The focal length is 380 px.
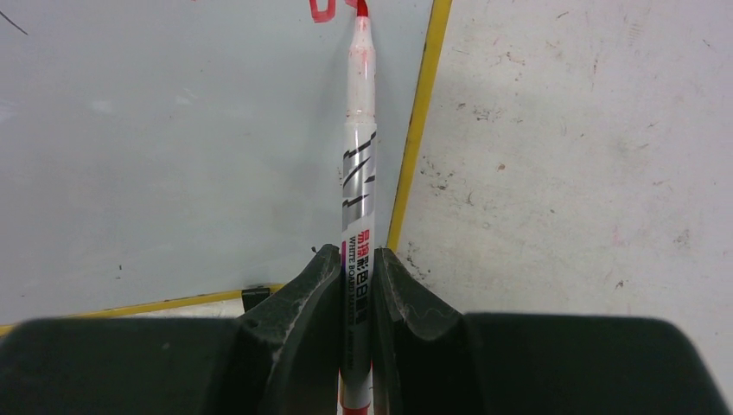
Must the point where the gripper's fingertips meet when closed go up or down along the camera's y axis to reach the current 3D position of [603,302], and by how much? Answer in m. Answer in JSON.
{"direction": "down", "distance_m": 0.041}

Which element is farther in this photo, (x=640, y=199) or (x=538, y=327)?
(x=640, y=199)

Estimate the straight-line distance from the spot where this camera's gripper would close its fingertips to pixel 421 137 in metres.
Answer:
0.107

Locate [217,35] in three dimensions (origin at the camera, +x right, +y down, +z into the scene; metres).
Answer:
(-0.087, -0.102, 0.221)

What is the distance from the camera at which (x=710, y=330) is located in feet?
0.783

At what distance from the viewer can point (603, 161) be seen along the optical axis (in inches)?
9.49

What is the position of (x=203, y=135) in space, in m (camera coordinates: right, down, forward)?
(-0.089, -0.040, 0.207)

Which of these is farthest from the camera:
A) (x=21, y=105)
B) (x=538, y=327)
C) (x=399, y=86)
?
(x=399, y=86)

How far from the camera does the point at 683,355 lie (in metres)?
0.030

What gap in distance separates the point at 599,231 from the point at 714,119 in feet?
0.386

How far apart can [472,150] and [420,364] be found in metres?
0.203

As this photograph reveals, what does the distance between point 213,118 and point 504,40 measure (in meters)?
0.188

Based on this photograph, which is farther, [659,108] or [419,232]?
[659,108]

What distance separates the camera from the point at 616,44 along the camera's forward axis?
25.0 centimetres

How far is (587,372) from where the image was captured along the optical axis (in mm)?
29

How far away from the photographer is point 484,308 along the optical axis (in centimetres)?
22.4

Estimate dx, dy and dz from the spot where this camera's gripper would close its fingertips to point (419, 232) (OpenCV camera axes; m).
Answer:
(0.036, -0.003, 0.074)

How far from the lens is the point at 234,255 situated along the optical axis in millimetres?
186

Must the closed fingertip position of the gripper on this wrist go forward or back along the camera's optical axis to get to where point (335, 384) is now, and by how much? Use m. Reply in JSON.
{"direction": "back", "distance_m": 0.048}

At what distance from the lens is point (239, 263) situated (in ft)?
0.612

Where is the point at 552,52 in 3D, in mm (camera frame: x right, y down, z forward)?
(124, -102, 244)

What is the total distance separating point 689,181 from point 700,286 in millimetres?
69

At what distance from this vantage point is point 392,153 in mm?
226

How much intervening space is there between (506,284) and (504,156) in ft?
0.260

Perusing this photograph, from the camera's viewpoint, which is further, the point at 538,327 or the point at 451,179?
the point at 451,179

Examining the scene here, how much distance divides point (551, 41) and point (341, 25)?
138 millimetres

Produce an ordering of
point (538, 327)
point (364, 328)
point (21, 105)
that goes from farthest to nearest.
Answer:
1. point (21, 105)
2. point (364, 328)
3. point (538, 327)
